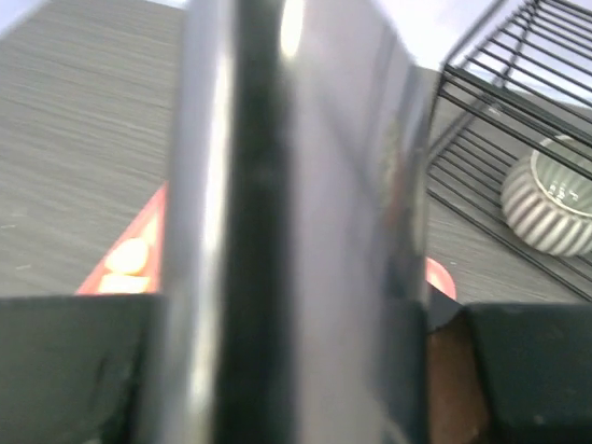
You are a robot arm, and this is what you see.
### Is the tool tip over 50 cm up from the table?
nope

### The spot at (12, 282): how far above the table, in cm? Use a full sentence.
Relative to the table, the height of the spot at (12, 282) is 0.0 cm.

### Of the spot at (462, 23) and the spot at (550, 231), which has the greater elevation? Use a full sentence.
Of the spot at (462, 23) and the spot at (550, 231), the spot at (550, 231) is higher.

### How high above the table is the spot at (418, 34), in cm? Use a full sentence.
The spot at (418, 34) is 1.8 cm above the table.

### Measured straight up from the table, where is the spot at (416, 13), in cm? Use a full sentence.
Measured up from the table, the spot at (416, 13) is at 4.9 cm.

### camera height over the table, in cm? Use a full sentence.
The camera is 37.4 cm above the table.

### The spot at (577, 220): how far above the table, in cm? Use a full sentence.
Measured up from the table, the spot at (577, 220) is at 8.8 cm.

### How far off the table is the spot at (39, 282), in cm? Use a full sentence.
Measured up from the table, the spot at (39, 282) is at 0.0 cm.

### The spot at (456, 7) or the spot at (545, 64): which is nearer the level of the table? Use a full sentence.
The one that's lower is the spot at (545, 64).

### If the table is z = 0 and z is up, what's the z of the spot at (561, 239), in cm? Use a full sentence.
Relative to the table, the height of the spot at (561, 239) is 6.5 cm.

